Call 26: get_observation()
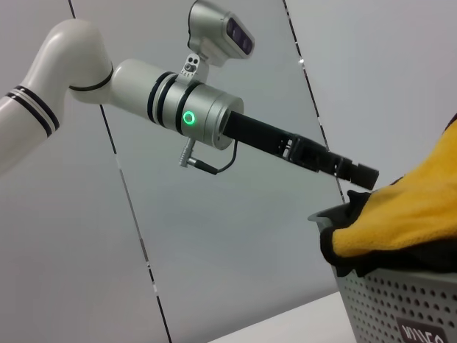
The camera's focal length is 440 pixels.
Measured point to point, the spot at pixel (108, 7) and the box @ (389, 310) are 69.5 cm apart.
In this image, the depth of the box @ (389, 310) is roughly 37.2 cm.
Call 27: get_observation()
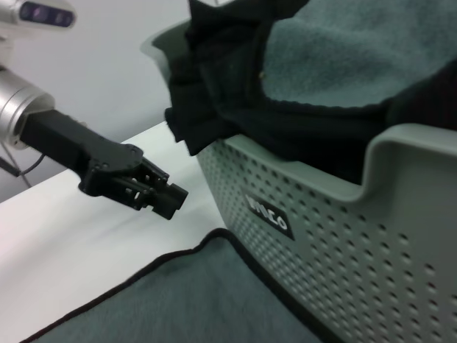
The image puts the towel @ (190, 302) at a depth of 37.8 cm.
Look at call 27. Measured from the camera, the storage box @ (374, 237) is 19.5 cm away.
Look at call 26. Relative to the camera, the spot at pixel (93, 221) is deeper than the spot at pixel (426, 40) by 16.8 cm.
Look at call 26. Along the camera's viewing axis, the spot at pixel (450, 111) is 60.2 cm out.
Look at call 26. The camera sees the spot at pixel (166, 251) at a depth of 79.7 cm.
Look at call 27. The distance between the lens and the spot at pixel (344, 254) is 22.3 cm.
